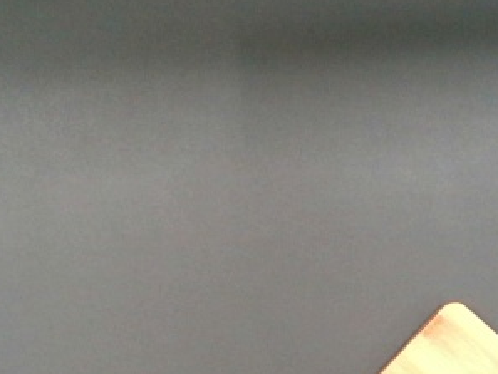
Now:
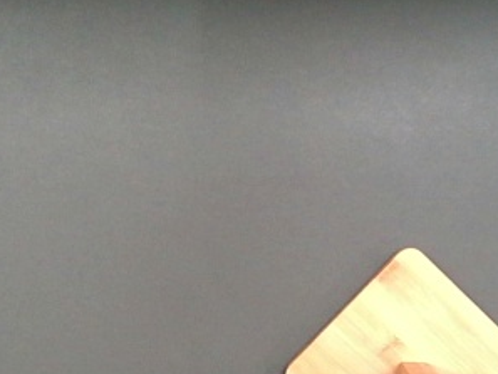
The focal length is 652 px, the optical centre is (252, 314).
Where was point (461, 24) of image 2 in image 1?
out of view
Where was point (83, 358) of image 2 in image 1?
out of view
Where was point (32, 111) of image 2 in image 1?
[83, 179]
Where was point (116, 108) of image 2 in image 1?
[162, 174]
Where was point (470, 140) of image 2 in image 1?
out of view
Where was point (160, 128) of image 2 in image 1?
[204, 191]
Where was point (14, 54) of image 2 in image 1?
[65, 127]
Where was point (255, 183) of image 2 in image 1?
[298, 242]
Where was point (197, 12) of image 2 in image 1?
[237, 79]
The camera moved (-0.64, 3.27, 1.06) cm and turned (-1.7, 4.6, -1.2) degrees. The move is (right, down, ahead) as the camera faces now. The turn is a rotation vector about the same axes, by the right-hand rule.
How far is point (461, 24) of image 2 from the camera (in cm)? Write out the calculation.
In image 1: out of view, so can't triangulate
Depth ≈ 53.2 cm
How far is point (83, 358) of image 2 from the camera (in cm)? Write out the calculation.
In image 1: out of view, so can't triangulate
Depth ≈ 58.4 cm
